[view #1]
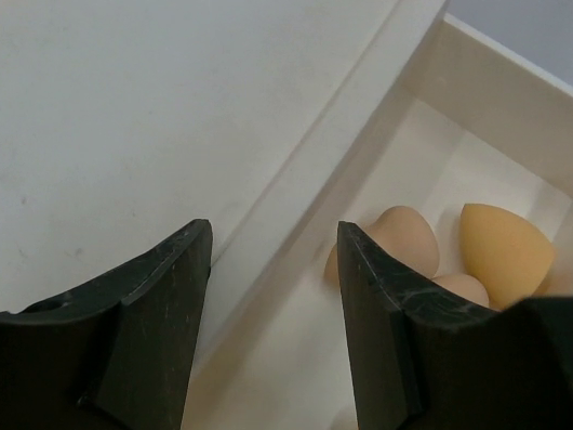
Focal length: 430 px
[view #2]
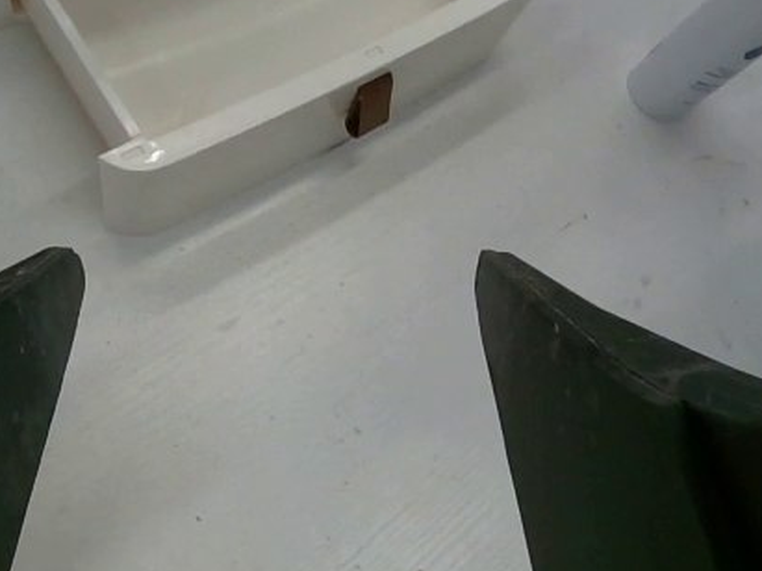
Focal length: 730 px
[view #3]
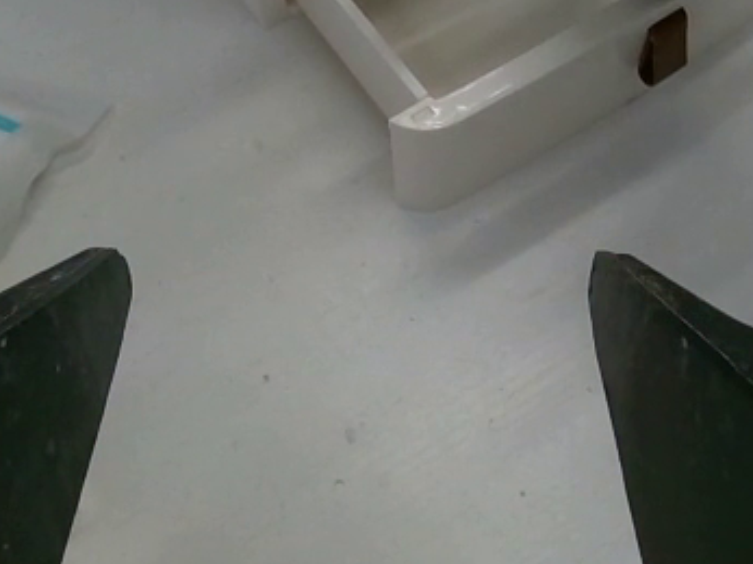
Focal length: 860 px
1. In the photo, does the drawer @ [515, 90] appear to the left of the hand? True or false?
false
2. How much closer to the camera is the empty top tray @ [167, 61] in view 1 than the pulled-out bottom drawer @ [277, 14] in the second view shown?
248 millimetres
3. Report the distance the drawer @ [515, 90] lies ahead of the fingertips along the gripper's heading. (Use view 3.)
167 millimetres
